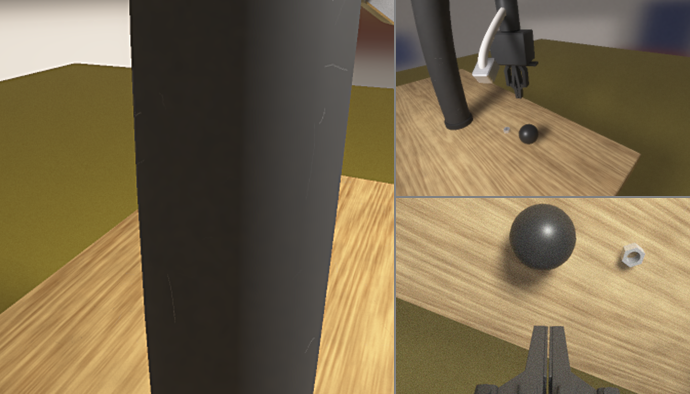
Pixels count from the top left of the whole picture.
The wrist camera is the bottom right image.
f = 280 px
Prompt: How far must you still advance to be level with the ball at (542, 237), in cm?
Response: 9.9 cm

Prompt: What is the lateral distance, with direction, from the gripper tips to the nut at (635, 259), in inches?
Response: Right by 3.3 in

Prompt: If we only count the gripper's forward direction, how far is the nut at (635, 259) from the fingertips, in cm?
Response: 14.6 cm

